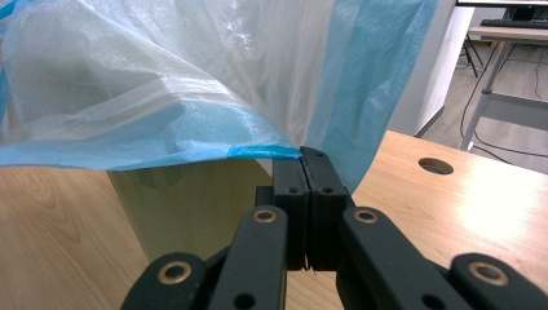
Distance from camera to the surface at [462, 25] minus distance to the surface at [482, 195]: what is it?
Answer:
Taking the surface at [482, 195] as the reference, the surface at [462, 25] is farther away by 1343 millimeters.
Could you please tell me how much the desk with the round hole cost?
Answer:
I'm sorry, but the photo can't show what the desk cost.
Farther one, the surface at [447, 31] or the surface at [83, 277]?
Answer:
For the surface at [447, 31] versus the surface at [83, 277], the deeper object is the surface at [447, 31].
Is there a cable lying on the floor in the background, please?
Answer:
Yes, a dark cable is lying on the floor in the background.
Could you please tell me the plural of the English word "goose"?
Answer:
The plural is "geese".
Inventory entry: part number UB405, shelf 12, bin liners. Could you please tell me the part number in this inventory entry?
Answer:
The part number is UB405.
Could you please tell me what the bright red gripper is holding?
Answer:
The gripper is actually black, and it is holding the edge of a thin plastic sheet or bag.
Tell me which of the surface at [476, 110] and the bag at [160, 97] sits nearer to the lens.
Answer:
Checking the surface at [476, 110] against the bag at [160, 97], the one with less depth is the bag at [160, 97].
